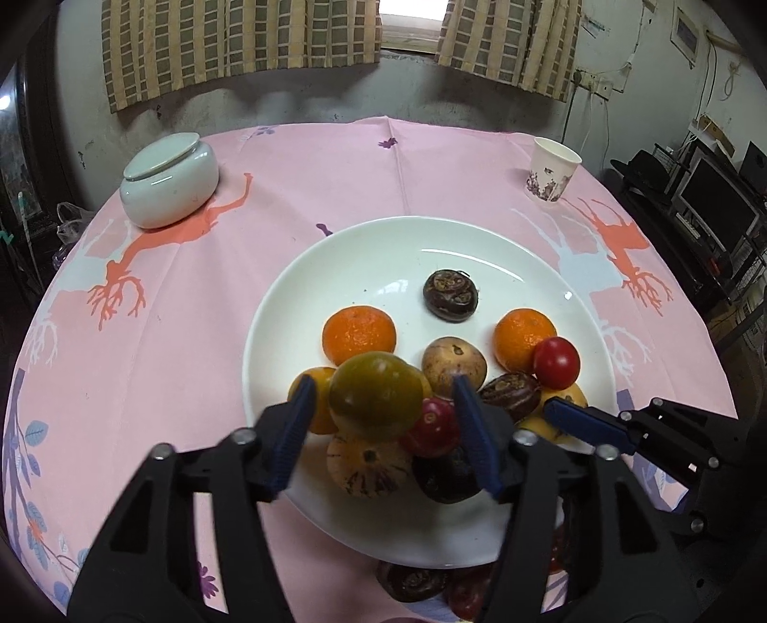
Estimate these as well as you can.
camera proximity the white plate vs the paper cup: The white plate
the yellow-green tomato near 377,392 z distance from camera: 10.6 centimeters
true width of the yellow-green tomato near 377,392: 3.7 centimeters
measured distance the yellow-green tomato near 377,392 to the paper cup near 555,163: 36.3 centimeters
